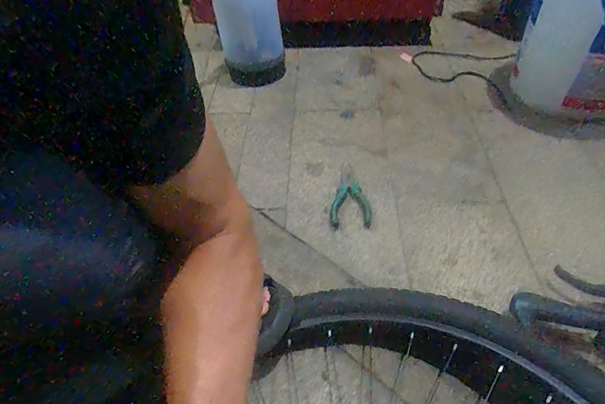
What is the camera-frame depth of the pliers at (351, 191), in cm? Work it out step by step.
Opposite edges: (345, 164), (368, 229)
Real span across the line of sight ≈ 12.6 cm
Span in pixels = √((368 - 345)² + (229 - 164)²) = 69 px
Focal length ≈ 380 px
Depth = focal length × real span / span in pixels = 380 × 12.6 / 69 = 69.4 cm
